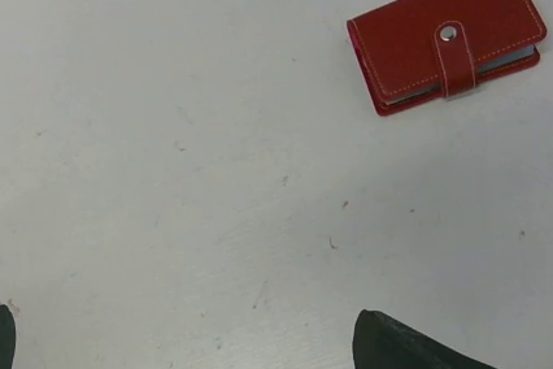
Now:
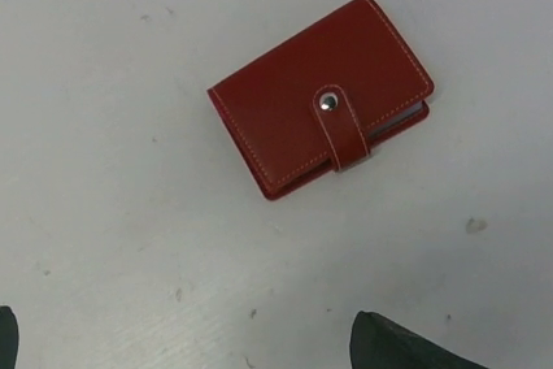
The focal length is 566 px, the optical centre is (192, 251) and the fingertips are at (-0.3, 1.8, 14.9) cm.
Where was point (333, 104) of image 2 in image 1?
[451, 37]
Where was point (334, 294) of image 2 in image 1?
[419, 197]
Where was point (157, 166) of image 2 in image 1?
[292, 80]
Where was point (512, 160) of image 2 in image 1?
out of view
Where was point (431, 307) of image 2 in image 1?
[508, 223]
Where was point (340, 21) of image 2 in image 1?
out of view
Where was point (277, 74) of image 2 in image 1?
[408, 11]
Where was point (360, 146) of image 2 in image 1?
[469, 74]
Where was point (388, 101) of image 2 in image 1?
[502, 40]
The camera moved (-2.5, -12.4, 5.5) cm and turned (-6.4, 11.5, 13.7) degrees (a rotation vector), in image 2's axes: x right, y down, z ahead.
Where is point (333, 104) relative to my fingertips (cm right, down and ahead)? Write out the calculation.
Match in image 1: (451, 37)
Lens distortion: small
With the camera's turn undone = (451, 37) rotated by (6.4, -11.5, -13.7) degrees = (271, -66)
Shift in y = -66 - 104 = -170 px
Pixels from centre = -66 - 251 = -317 px
Depth = (focal length × move down - pixels from centre × move ahead) / shift = (566 × (-12.4) - (-317) × 5.5) / (-170) = (-7018.4 - (-1743.5)) / (-170) = -5274.9 / (-170) = 31.0 cm
Right of the camera = (x - centre x) × depth / focal length = (333 - 192) × 31.0 / 566 = 7.7 cm
Down from the camera = (y - centre y) × depth / focal length = (104 - 251) × 31.0 / 566 = -8.1 cm
From the fingertips = (right, down, depth) - fingertips = (7.7, -8.1, 31.0) - (-0.3, 1.8, 14.9) = (8.0, -9.9, 16.1) cm
Is that point where the fingertips would close? no
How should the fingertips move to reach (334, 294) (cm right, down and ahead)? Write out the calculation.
Match in image 1: (419, 197)
Lens distortion: small
With the camera's turn undone = (419, 197) rotated by (6.4, -11.5, -13.7) degrees = (274, 100)
Shift in y = 100 - 294 = -194 px
Pixels from centre = 100 - 251 = -151 px
Depth = (focal length × move down - pixels from centre × move ahead) / shift = (566 × (-12.4) - (-151) × 5.5) / (-194) = (-7018.4 - (-830.5)) / (-194) = -6187.9 / (-194) = 31.9 cm
Right of the camera = (x - centre x) × depth / focal length = (334 - 192) × 31.9 / 566 = 8.0 cm
Down from the camera = (y - centre y) × depth / focal length = (294 - 251) × 31.9 / 566 = 2.4 cm
From the fingertips = (right, down, depth) - fingertips = (8.0, 2.4, 31.9) - (-0.3, 1.8, 14.9) = (8.3, 0.6, 17.0) cm
Is that point where the fingertips would close? no
